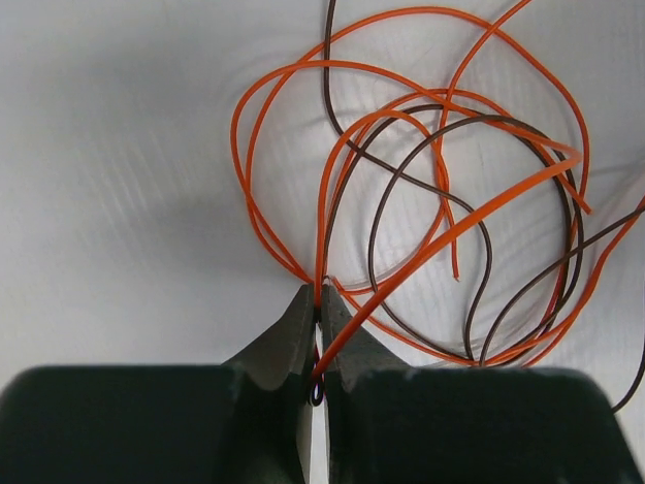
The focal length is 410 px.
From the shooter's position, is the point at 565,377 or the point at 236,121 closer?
the point at 565,377

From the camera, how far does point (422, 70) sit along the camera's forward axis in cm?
14.0

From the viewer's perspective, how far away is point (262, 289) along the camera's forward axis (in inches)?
6.18

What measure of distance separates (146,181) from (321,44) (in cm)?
7.6

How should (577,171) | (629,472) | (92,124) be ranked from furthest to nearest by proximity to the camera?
(577,171), (92,124), (629,472)

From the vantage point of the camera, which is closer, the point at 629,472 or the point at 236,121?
the point at 629,472

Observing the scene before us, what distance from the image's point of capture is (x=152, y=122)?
137 mm

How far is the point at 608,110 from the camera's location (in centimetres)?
15.0

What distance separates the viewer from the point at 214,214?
0.147 m

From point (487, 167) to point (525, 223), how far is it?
29 millimetres

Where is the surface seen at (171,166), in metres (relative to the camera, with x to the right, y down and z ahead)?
(-0.053, -0.026, 0.141)

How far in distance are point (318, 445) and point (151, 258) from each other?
90 mm

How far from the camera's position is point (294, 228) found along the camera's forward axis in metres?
0.151

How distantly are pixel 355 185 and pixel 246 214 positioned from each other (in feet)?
0.136

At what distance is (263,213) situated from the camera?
0.149 m

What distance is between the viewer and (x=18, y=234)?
14.2cm

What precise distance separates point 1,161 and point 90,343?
0.072m

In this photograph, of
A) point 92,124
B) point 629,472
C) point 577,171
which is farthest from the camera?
point 577,171

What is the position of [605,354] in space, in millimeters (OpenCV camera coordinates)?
(129, 51, 182)

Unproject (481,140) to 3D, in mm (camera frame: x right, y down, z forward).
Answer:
(58, -37, 149)

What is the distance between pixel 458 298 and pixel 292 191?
0.081m

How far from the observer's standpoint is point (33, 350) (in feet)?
0.508

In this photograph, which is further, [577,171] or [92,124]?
[577,171]
